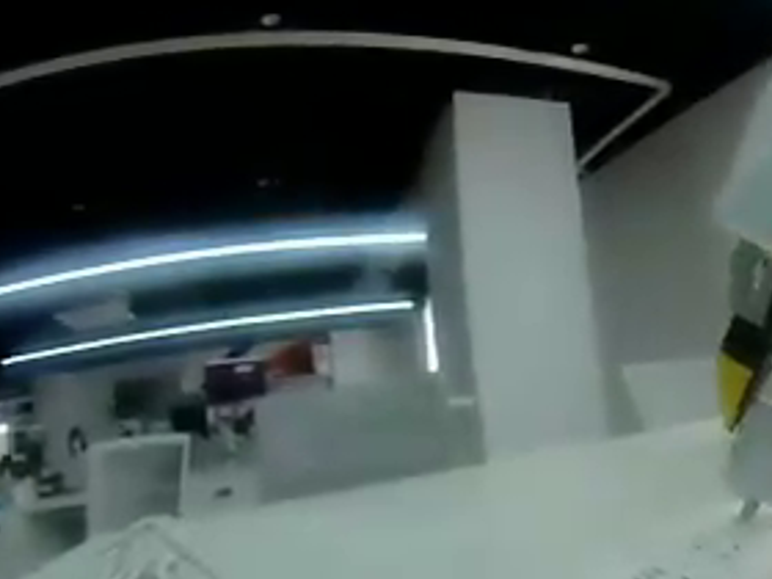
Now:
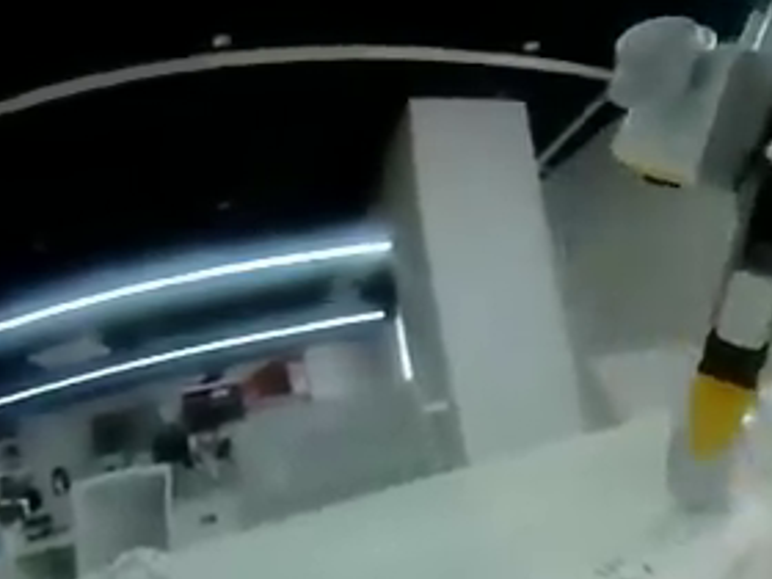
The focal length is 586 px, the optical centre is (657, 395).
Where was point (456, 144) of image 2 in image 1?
[498, 141]
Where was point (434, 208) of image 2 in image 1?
[472, 202]
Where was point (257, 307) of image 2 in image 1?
[288, 287]
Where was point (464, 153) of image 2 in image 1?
[506, 150]
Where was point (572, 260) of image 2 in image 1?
[605, 265]
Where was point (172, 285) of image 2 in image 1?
[204, 258]
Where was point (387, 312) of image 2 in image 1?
[416, 303]
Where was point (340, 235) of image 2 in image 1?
[375, 222]
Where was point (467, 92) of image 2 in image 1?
[512, 90]
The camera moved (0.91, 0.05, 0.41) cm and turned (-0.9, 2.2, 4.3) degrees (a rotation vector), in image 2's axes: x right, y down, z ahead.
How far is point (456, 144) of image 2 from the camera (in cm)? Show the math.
Match in image 1: (498, 141)
Lens distortion: too large to triangulate
Estimated depth ≈ 243.6 cm
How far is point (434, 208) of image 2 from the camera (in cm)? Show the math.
Match in image 1: (472, 202)
Lens distortion: too large to triangulate
Estimated depth ≈ 237.5 cm
